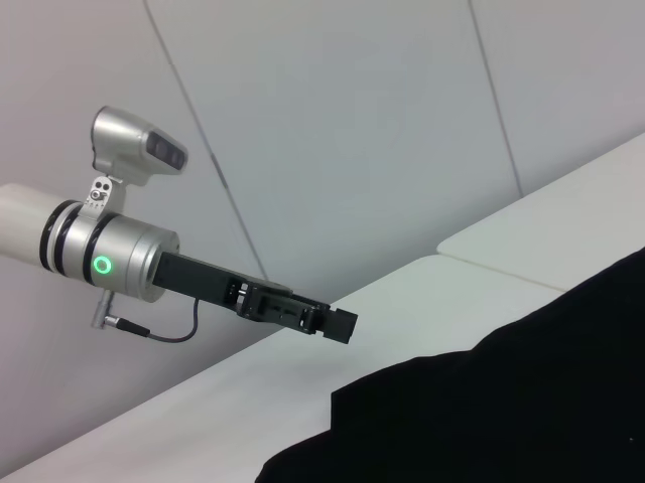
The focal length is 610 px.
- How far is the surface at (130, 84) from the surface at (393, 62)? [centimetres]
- around 32.5cm
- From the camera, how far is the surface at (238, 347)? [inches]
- around 31.6in
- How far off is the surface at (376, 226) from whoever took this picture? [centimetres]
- around 83.8cm
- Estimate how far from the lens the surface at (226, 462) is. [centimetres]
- around 52.9cm
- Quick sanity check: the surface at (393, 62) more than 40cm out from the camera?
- yes
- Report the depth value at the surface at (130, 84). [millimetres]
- around 698mm
